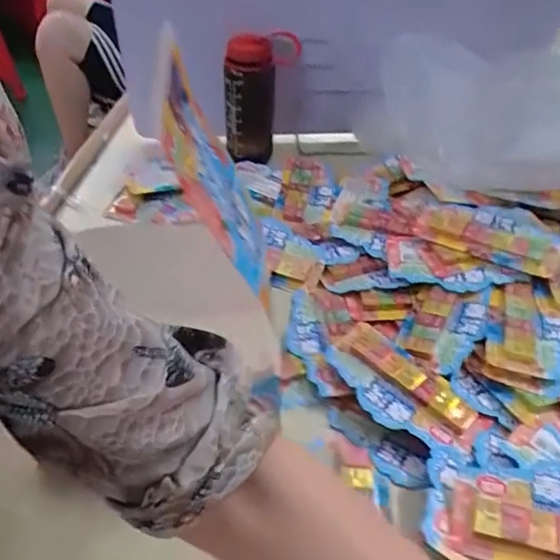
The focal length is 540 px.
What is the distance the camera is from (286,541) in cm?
27.5

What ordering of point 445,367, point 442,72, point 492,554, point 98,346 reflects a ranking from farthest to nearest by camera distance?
1. point 442,72
2. point 445,367
3. point 492,554
4. point 98,346

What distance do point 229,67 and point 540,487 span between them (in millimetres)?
571

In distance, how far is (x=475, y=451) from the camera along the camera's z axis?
0.43 m

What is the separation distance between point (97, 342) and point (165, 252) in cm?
42.2

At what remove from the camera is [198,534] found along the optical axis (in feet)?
0.94

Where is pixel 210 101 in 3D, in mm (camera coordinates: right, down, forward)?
(-97, -250, 752)

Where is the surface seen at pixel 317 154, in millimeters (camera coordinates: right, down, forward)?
(56, -190, 815)

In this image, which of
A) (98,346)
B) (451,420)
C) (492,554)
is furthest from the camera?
(451,420)

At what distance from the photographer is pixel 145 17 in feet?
2.37

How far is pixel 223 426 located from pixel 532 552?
9.58 inches

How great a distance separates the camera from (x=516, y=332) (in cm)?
48.4

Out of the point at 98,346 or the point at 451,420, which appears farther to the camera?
the point at 451,420

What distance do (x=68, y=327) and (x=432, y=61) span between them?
0.50 meters

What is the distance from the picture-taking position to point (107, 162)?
2.539 feet

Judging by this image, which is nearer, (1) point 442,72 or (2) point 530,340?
(2) point 530,340

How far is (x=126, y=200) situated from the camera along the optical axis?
702 mm

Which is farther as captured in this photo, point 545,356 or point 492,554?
point 545,356

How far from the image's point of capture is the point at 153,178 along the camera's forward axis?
29.39 inches

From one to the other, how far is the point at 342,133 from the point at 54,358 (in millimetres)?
687

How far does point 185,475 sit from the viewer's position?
24.5 centimetres

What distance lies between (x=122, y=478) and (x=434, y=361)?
330 mm

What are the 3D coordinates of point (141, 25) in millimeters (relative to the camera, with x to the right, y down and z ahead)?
(-191, -350, 738)
